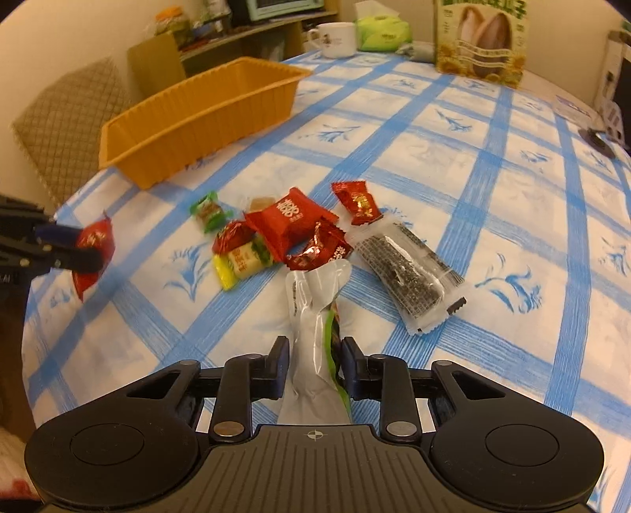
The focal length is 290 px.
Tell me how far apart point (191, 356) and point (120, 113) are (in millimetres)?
1020

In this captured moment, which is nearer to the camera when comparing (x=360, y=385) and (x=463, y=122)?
(x=360, y=385)

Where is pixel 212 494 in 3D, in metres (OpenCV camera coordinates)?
(-0.018, 0.038, 0.038)

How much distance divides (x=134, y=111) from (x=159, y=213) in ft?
0.789

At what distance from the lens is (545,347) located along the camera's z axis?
152 millimetres

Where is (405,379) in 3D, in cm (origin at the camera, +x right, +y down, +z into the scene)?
(2.7, 3.1, 8.0)

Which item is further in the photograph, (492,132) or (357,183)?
(492,132)

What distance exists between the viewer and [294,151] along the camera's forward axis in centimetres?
30.0

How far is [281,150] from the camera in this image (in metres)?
0.304

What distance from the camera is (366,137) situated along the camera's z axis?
0.306 metres

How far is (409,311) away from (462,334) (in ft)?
0.135

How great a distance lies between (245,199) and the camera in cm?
26.2

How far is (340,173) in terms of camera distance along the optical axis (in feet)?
0.878

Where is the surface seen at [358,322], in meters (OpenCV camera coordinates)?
(0.027, 0.031, 0.182)

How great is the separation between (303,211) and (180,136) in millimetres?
179

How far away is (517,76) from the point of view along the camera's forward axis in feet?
1.264

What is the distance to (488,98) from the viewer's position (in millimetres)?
371

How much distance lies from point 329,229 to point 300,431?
0.550ft

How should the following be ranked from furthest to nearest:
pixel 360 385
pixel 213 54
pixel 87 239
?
1. pixel 213 54
2. pixel 87 239
3. pixel 360 385

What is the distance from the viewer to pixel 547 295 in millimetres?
172

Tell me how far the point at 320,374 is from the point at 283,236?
105 mm

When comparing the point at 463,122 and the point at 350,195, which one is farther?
the point at 463,122

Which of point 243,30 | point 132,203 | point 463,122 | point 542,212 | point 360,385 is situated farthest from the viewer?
point 243,30
